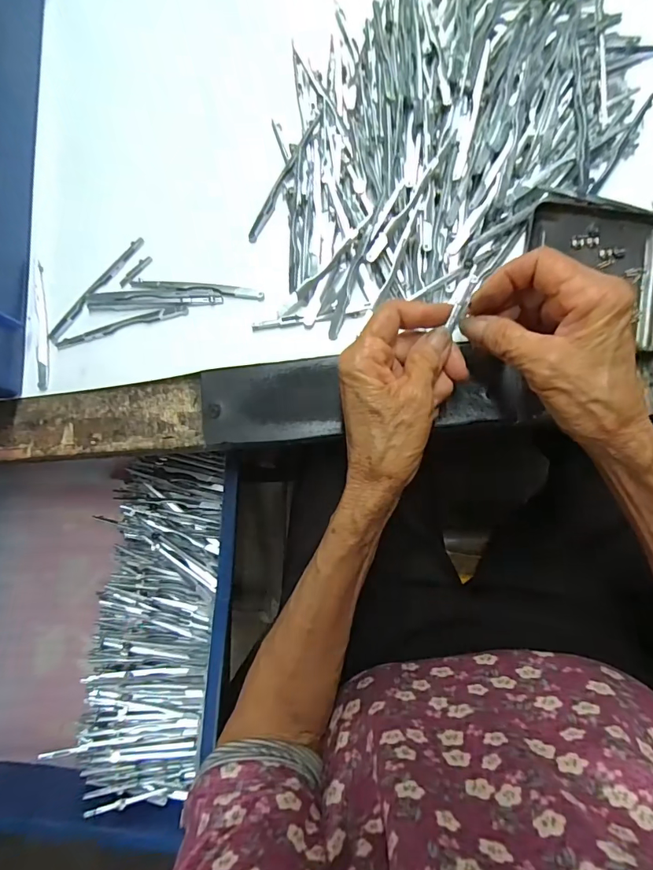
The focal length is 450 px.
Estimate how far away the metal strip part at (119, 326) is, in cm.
33.7
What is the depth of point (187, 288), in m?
0.33
